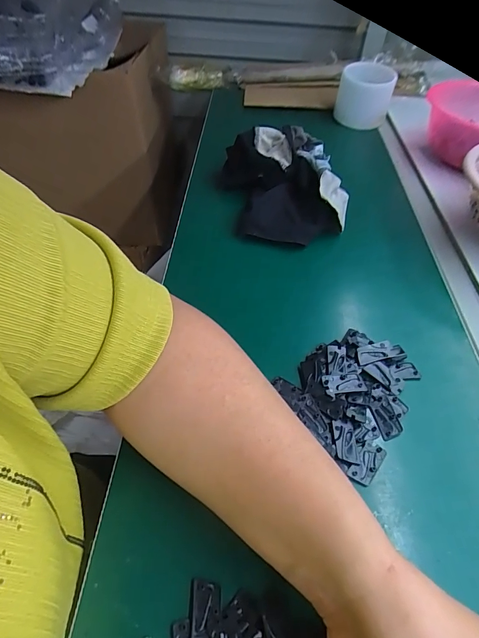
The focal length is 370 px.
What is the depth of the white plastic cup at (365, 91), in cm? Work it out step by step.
Edge pixels: (373, 61), (352, 129)
Actual size ≈ 12.2 cm
Apparent size = sqrt((373 - 352)^2 + (129 - 61)^2) = 71 px
Depth = focal length * actual size / apparent size = 370 * 12.2 / 71 = 63.6 cm
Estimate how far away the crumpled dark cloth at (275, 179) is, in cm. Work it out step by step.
Edge pixels: (217, 182), (341, 182)
Actual size ≈ 15.3 cm
Apparent size = 341 - 217 = 124 px
Depth = focal length * actual size / apparent size = 370 * 15.3 / 124 = 45.7 cm
